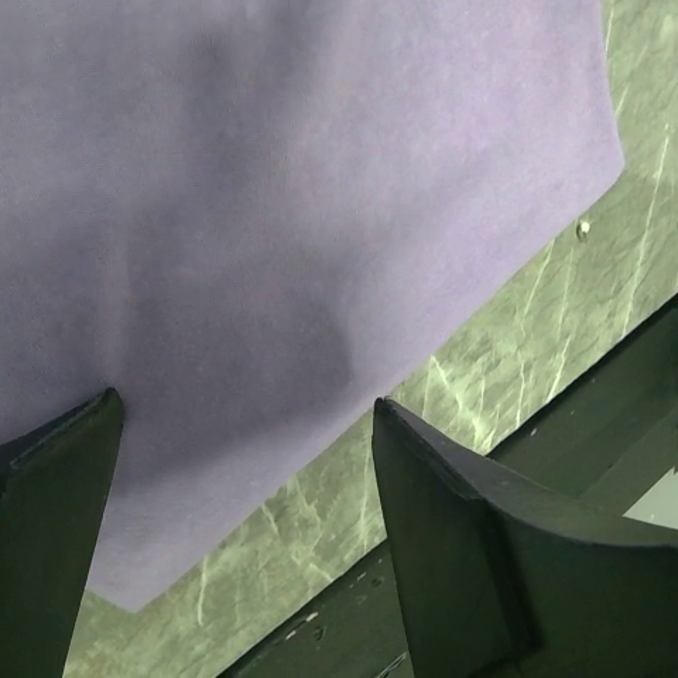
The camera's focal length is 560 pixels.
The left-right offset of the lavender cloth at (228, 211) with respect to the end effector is 4 mm to the left.
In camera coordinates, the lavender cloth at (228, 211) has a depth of 141 mm.
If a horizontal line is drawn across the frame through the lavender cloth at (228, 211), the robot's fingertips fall below it.
